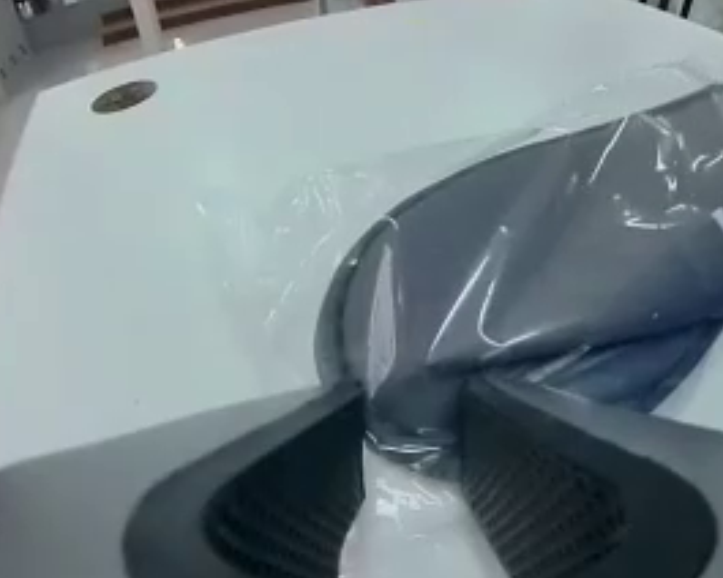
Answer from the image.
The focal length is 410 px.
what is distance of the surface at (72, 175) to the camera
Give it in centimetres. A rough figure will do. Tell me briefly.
In this image, the depth of the surface at (72, 175) is roughly 24 cm.
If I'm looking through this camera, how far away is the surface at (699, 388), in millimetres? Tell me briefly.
The distance from the camera to the surface at (699, 388) is 134 mm.
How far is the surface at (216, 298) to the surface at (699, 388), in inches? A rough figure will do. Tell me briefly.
Between the surface at (216, 298) and the surface at (699, 388), the distance is 8 in.
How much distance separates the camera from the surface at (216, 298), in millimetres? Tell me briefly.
The surface at (216, 298) lies at roughly 175 mm from the camera.
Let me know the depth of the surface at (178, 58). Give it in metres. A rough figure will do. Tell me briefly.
The camera sees the surface at (178, 58) at a depth of 0.34 m.
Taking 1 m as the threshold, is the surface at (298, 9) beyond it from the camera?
yes
